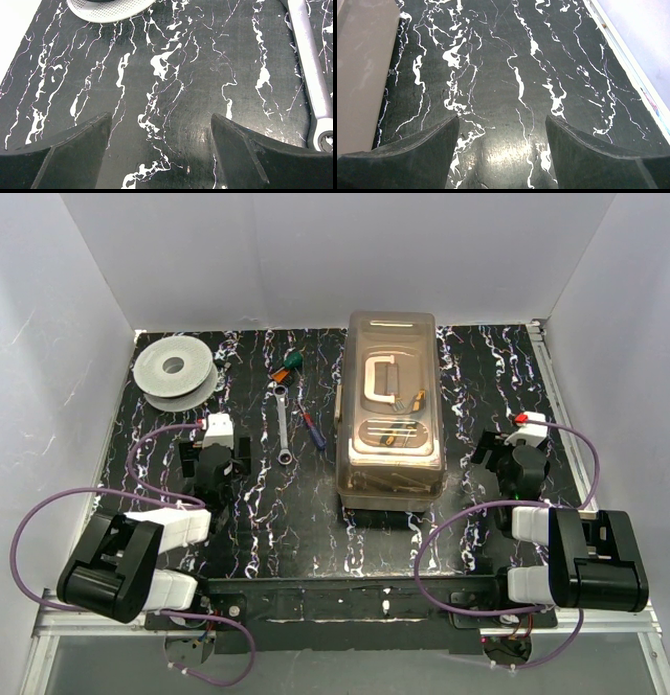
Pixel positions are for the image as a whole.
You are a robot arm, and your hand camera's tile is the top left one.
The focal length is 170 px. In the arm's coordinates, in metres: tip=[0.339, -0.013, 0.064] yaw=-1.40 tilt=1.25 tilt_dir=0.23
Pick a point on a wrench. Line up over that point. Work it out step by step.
Wrench: pixel (314, 78)
Going straight down, the gripper lands at: (169, 127)
Gap right in the picture ≈ 0.158 m
Gap up in the picture ≈ 0.044 m
Picture right, in the arm's axes = (cos(yaw), sin(yaw)) = (cos(-1.40), sin(-1.40)) = (0.170, -0.985)
Picture up, in the arm's axes = (-sin(yaw), cos(yaw)) = (0.985, 0.170)
Move = gap right · picture right + gap up · picture up = 0.158 · (0.170, -0.985) + 0.044 · (0.985, 0.170) = (0.070, -0.148) m
Target = tip + move = (0.339, -0.013) + (0.070, -0.148) = (0.409, -0.161) m
Length of the move = √(0.070² + (-0.148)²) = 0.164 m
Lined up before the move (within 0.02 m)? 0.164 ≥ 0.02, so no
